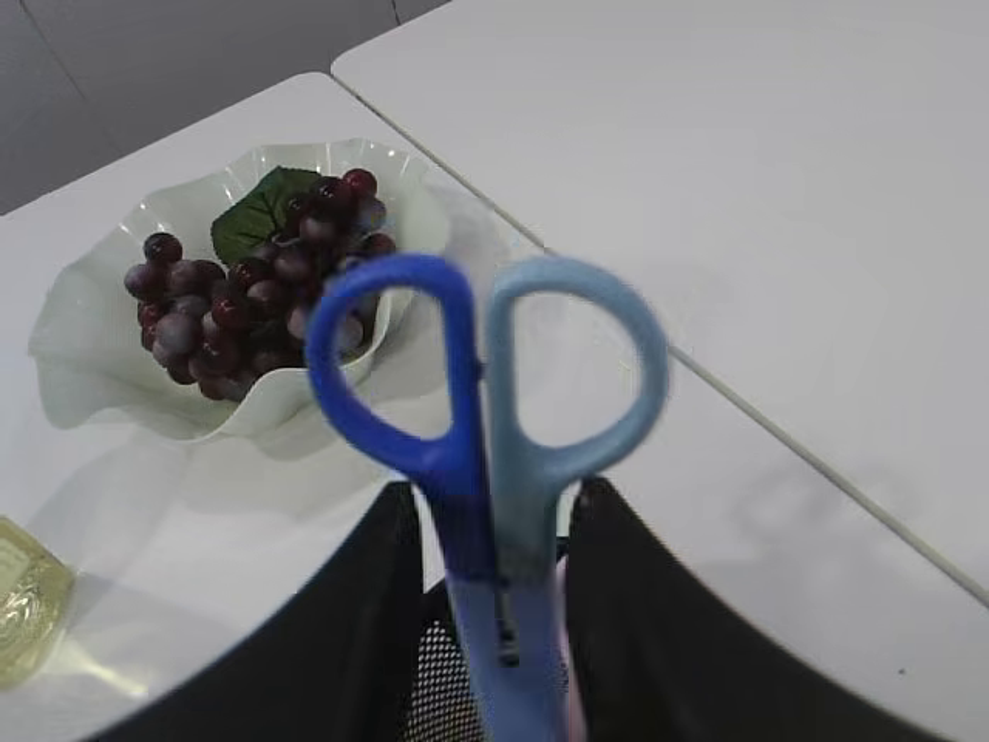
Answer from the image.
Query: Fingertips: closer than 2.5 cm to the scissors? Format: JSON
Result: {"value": true}
